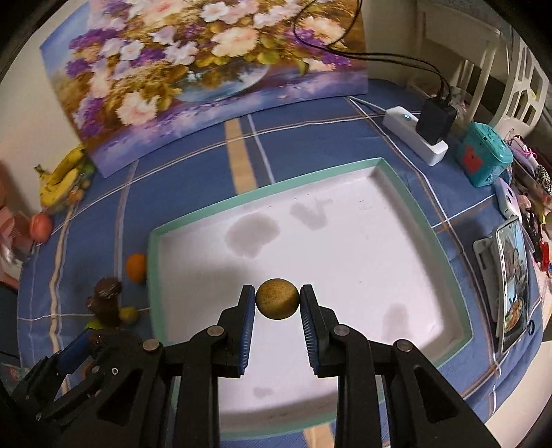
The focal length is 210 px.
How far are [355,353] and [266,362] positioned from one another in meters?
0.139

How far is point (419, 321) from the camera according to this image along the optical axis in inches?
6.43

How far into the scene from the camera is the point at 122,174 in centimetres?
32.6

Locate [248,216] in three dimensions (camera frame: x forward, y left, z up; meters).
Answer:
(0.238, 0.030, 0.022)

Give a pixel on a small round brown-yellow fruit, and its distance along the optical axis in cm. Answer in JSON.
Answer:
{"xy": [278, 299], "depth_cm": 10.9}

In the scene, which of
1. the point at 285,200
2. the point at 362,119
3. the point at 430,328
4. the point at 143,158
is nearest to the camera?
the point at 430,328

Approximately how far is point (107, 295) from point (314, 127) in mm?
381

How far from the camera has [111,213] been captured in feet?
0.926

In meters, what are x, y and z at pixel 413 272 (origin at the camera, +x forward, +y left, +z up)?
(0.186, -0.144, -0.038)

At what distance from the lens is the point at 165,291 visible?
208 millimetres

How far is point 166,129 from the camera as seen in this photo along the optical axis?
0.315m

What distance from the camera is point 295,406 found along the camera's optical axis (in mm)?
148

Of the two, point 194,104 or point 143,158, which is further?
point 143,158

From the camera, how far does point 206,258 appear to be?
0.223m

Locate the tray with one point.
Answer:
(459,286)

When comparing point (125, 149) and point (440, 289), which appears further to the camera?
point (125, 149)

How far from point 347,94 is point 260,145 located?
230 mm

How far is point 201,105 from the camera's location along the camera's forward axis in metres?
0.302

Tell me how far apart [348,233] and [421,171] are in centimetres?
15.9
